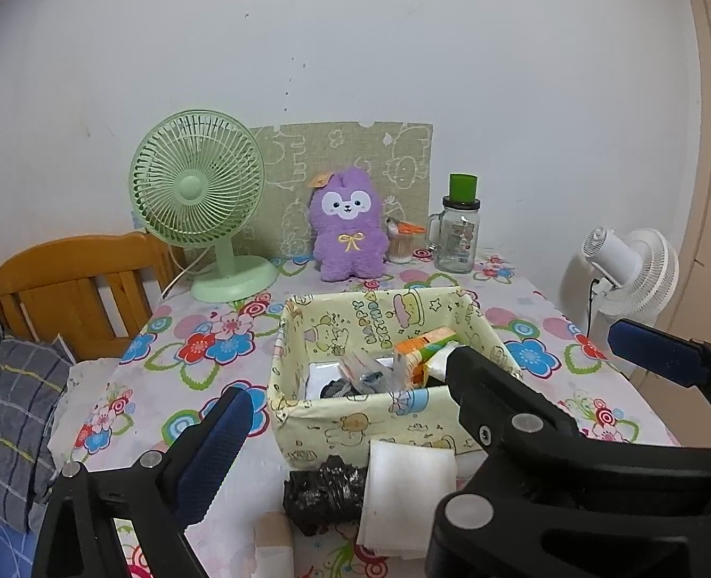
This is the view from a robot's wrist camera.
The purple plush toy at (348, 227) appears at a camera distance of 579 mm.
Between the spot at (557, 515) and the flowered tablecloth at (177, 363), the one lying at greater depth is the flowered tablecloth at (177, 363).
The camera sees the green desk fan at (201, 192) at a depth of 418 mm.
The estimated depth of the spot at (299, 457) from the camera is 238 mm.
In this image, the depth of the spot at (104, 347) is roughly 732 mm.
